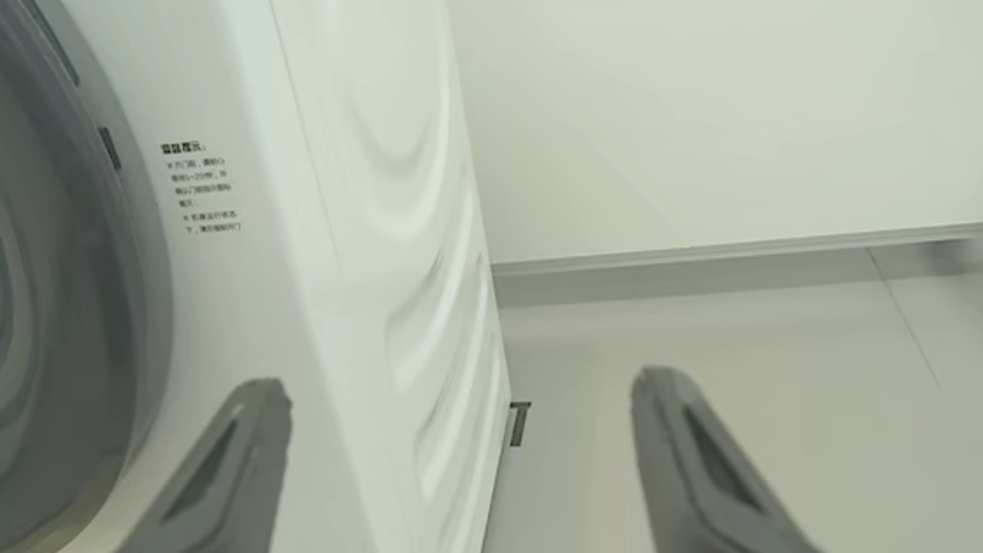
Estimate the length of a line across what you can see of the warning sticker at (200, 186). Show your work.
Real span ≈ 4.5 cm
Opposite edges: (192, 141), (210, 233)
Span in the image = √((210 − 192)² + (233 − 141)²) = 94 px
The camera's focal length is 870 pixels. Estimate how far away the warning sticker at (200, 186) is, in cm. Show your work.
Distance from the camera = focal length × real span / span in the image = 870 × 4.5 / 94 = 41.6 cm
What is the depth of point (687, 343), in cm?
104.3
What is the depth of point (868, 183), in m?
1.033
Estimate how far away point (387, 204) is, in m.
0.552
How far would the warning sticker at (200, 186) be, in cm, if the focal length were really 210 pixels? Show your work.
Distance from the camera = focal length × real span / span in the image = 210 × 4.5 / 94 = 10.1 cm
